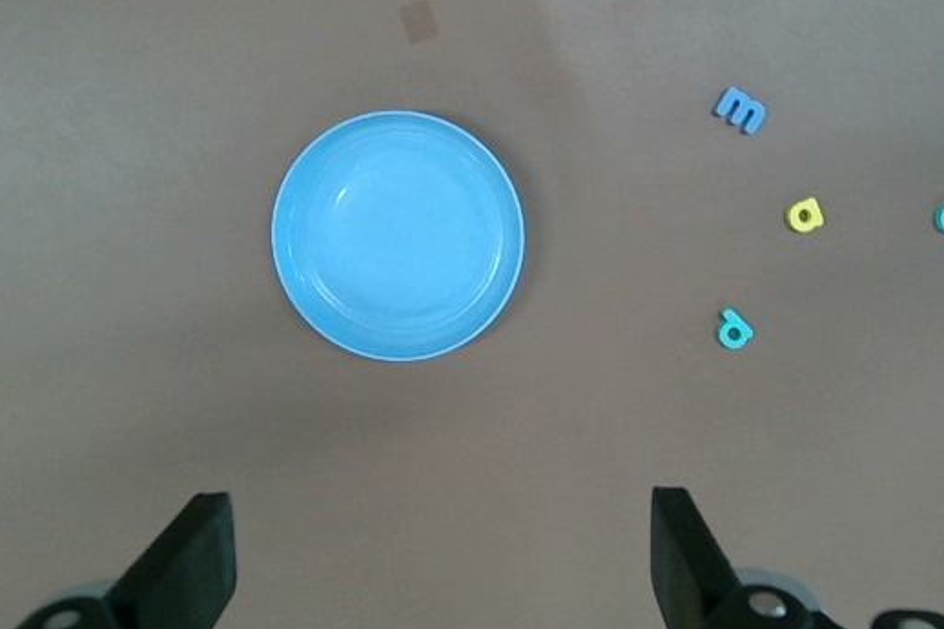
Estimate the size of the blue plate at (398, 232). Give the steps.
Actual size: about 19.8 cm
Opposite edges: (272, 236), (523, 236)
Size in the image = 523 - 272 = 251 px
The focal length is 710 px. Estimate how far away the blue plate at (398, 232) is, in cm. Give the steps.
Depth = focal length * actual size / size in the image = 710 * 19.8 / 251 = 56.0 cm
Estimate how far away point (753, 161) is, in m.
0.567
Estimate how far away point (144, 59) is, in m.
0.559
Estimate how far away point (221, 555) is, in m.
0.145
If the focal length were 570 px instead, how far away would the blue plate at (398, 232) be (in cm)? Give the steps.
Depth = focal length * actual size / size in the image = 570 * 19.8 / 251 = 45.0 cm
